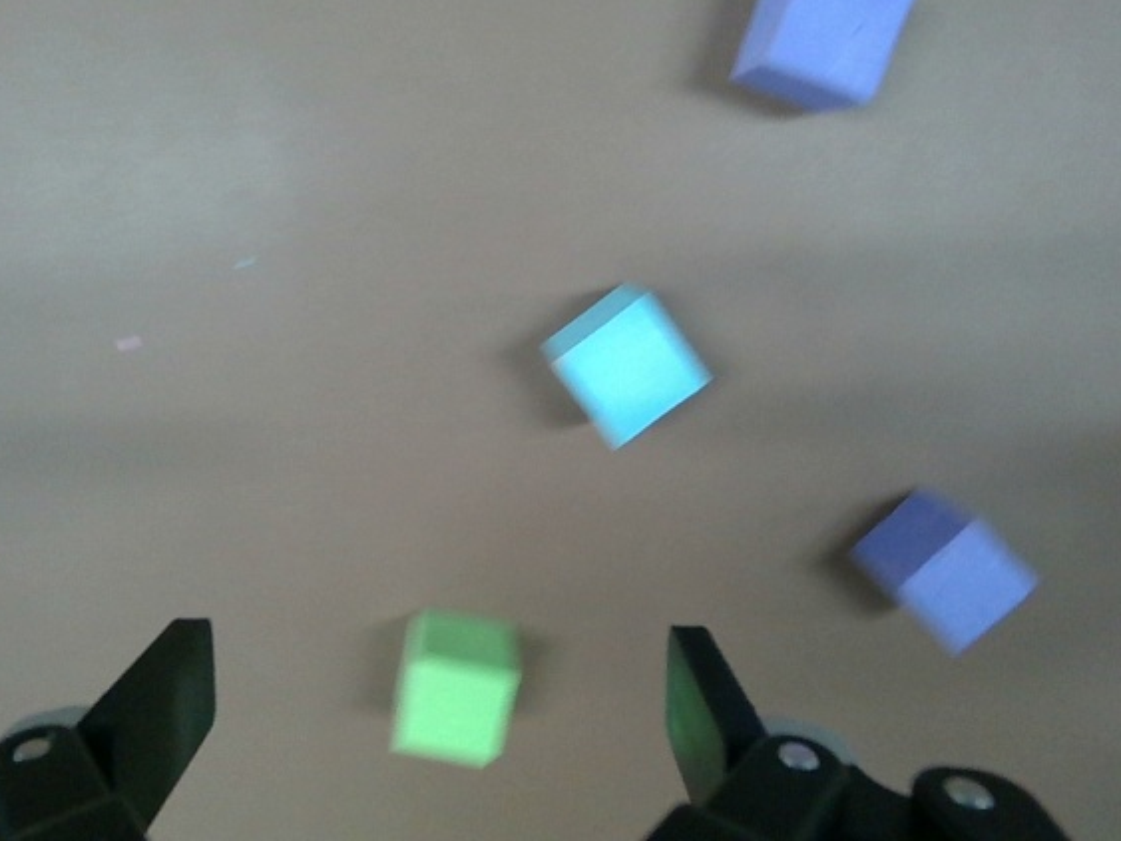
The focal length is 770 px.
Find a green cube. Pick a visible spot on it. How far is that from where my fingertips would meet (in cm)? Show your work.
Where the fingertips would meet: at (441, 663), depth ≈ 16.4 cm
Green cube: at (458, 688), depth ≈ 45.0 cm
Ahead = object depth − fingertip depth = 45.0 − 16.4 = 28.6 cm
Right of the fingertips ≈ -0.8 cm
Down from the fingertips ≈ 12.3 cm
Distance = √(ahead² + right² + down²) = √(28.6² + (-0.8)² + 12.3²) = 31.1 cm
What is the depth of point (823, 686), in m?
0.523
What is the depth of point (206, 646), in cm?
14.8
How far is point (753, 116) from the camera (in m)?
0.445
